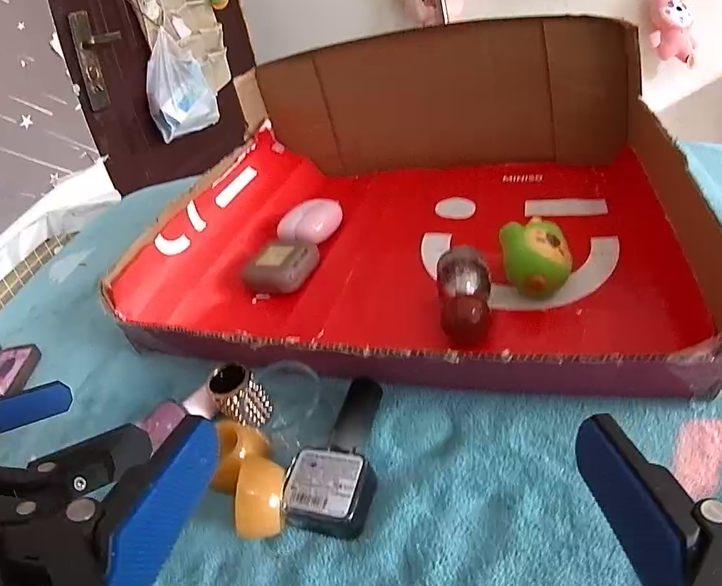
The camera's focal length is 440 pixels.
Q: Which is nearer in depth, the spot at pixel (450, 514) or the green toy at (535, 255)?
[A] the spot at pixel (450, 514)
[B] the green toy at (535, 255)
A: A
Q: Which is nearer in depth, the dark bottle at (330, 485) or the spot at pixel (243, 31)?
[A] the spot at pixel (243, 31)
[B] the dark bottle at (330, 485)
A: B
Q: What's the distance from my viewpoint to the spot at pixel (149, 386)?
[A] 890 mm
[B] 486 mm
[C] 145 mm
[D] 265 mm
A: D
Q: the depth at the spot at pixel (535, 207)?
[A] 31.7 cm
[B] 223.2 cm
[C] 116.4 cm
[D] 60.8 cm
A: A
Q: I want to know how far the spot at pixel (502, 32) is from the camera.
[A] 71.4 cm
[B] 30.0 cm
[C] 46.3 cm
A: B
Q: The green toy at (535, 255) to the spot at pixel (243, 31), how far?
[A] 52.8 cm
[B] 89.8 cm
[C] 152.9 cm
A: C
